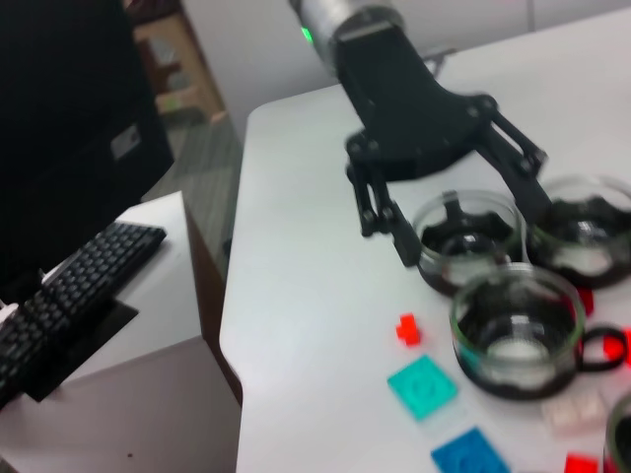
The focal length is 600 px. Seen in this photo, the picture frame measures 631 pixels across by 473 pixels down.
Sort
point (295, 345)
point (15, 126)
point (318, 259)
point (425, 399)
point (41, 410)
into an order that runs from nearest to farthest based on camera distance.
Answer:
point (425, 399), point (295, 345), point (318, 259), point (15, 126), point (41, 410)

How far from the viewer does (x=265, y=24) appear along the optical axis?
0.726 meters

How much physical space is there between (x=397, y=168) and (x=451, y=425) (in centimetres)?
15.9

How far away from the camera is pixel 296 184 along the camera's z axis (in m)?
0.598

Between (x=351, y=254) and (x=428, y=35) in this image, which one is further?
(x=428, y=35)

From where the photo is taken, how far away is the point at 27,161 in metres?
0.700

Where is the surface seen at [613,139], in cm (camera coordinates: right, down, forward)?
(25.3, -8.6, 52.2)

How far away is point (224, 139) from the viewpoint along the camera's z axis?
2.337 metres

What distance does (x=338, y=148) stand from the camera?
0.629 m

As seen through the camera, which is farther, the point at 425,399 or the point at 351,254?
the point at 351,254

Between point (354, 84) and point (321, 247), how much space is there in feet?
0.599

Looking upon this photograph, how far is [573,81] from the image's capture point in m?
0.606

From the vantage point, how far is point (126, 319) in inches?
32.48

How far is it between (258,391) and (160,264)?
1.734ft

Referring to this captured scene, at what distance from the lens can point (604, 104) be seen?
0.562m

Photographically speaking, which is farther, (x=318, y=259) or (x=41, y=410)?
(x=41, y=410)

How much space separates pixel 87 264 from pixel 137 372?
0.701 feet

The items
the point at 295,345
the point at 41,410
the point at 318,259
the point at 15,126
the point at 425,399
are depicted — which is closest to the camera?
the point at 425,399

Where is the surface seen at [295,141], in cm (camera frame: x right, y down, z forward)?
(-3.0, -10.8, 66.3)

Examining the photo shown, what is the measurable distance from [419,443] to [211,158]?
6.542 ft

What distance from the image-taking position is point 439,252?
455mm

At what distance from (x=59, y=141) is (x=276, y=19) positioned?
11.89 inches

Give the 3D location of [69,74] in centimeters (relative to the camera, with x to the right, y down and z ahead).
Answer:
(-30.2, -19.7, 72.3)
